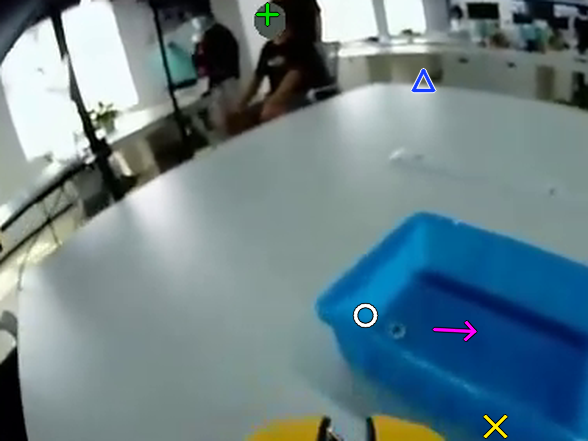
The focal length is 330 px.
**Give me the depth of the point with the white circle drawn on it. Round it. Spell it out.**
nine inches

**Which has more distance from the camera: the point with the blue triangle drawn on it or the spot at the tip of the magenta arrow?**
the point with the blue triangle drawn on it

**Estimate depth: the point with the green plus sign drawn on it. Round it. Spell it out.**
sixty-nine inches

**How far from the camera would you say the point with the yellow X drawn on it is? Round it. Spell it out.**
five inches

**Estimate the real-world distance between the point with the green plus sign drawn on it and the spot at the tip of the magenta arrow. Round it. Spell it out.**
eighty-two inches

